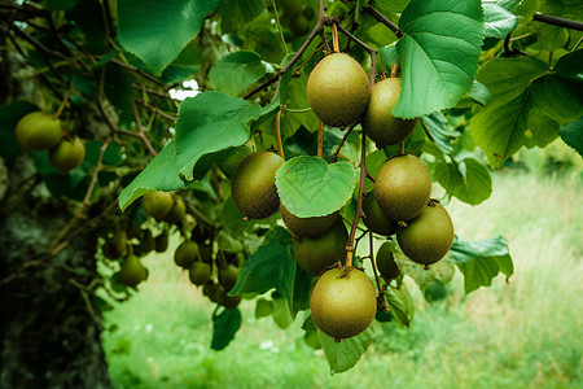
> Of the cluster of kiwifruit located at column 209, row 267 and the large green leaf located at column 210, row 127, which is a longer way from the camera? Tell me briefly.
The cluster of kiwifruit is deeper.
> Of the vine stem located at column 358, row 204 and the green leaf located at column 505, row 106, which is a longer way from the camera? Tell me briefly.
The green leaf is deeper.
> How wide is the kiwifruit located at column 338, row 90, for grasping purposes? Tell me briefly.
Around 5 cm across.
